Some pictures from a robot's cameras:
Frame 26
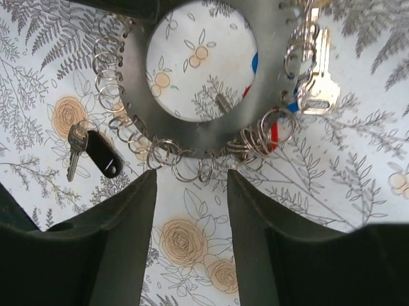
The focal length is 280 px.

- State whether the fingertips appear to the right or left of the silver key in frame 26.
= left
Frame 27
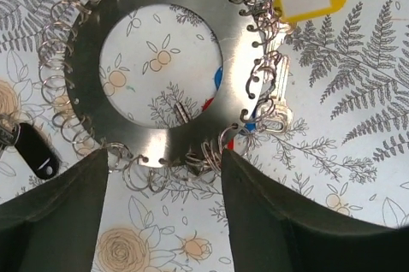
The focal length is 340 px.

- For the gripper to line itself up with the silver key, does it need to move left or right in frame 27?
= left
